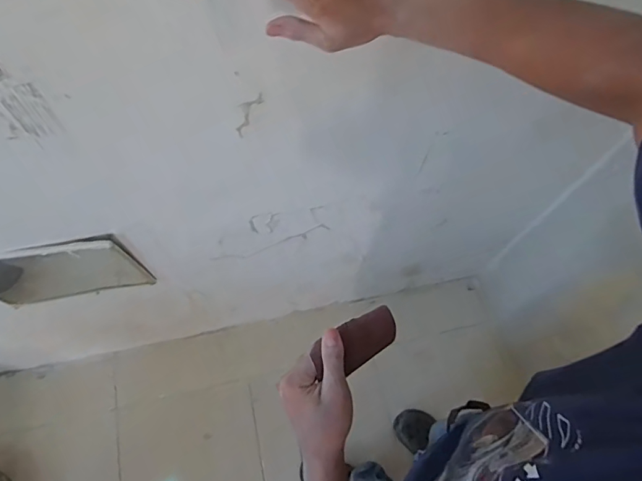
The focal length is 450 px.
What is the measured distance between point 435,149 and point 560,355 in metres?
0.686

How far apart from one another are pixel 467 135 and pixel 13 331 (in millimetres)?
1309

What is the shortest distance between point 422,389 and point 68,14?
55.19 inches

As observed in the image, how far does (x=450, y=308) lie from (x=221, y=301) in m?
0.746

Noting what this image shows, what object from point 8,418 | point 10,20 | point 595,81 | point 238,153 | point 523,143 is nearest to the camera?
point 595,81

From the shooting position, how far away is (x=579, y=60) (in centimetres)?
33.0

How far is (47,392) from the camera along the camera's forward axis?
4.381ft

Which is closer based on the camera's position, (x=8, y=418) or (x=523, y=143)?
(x=523, y=143)

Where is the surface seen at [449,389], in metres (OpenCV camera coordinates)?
(0.418, 0.487, 1.476)

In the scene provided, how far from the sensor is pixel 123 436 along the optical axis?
4.384ft

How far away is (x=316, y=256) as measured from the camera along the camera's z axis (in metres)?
1.332

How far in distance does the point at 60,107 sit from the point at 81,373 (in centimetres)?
112.0

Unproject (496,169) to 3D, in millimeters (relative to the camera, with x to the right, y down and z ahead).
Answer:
(483, -196, 1242)

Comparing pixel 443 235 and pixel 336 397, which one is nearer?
pixel 336 397

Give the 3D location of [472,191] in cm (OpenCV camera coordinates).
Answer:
(43.8, -14.2, 131.1)

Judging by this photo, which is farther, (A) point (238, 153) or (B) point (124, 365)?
(B) point (124, 365)

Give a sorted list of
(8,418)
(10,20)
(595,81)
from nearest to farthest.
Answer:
(595,81) → (10,20) → (8,418)

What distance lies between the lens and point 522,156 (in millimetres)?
1182

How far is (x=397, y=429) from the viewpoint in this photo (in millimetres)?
1309

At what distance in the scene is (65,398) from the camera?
134.3 cm

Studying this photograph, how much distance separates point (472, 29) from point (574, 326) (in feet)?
3.701

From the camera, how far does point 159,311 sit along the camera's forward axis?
136.9cm

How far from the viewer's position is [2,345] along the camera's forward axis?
1174 mm
